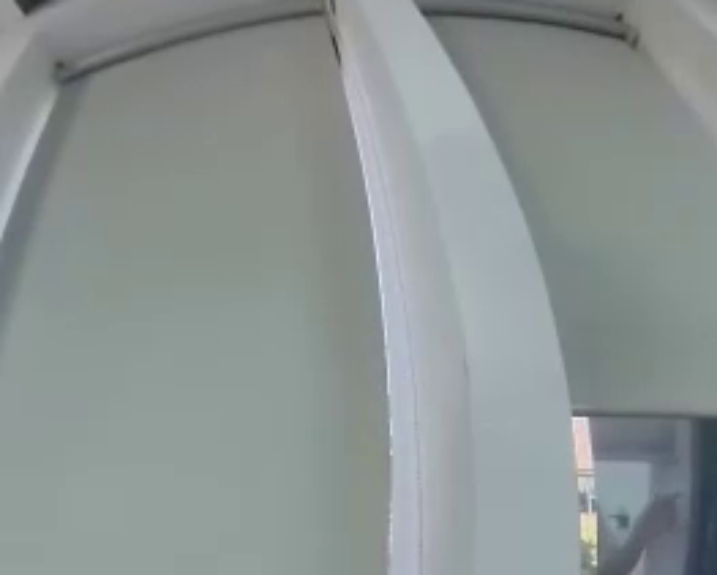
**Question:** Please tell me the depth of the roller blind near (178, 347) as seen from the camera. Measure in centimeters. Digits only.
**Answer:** 56.0

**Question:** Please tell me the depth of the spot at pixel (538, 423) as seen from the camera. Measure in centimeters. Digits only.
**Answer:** 34.1

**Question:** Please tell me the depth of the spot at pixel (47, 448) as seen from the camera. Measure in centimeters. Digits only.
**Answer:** 45.4

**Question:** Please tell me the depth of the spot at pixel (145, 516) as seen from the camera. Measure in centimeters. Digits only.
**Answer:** 41.7

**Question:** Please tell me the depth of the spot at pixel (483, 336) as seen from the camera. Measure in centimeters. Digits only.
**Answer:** 38.3

